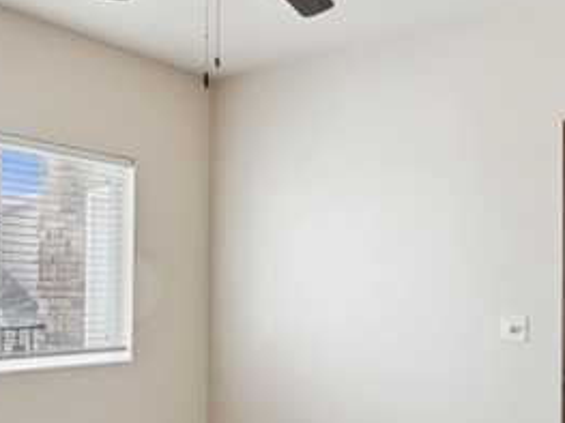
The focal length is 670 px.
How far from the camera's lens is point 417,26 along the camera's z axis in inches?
139

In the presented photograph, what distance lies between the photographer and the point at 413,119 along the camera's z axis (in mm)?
3560

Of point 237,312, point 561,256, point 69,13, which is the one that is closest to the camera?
point 561,256

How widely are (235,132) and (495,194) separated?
181cm

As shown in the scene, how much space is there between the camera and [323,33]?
367 centimetres

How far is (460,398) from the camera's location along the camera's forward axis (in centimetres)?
321

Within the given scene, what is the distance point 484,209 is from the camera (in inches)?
127

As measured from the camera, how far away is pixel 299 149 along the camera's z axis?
4042mm

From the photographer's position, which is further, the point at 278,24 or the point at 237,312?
the point at 237,312

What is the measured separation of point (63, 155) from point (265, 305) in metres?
1.42

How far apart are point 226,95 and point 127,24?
947mm

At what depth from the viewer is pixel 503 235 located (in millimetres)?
3150

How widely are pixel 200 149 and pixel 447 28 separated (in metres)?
1.74

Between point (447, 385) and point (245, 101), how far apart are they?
2.16 m

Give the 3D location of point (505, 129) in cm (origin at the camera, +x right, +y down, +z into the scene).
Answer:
(107, -38, 322)

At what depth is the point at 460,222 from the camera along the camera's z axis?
331 cm

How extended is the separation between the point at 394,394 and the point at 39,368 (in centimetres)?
186

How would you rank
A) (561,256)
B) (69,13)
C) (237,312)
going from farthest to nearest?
(237,312), (69,13), (561,256)

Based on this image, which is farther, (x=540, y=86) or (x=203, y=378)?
(x=203, y=378)

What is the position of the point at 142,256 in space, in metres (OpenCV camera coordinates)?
(-0.82, 0.28, 4.03)

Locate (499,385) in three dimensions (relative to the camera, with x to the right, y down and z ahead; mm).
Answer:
(1044, 835, 3081)

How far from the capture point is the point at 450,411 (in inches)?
127

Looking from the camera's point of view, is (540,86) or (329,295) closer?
(540,86)
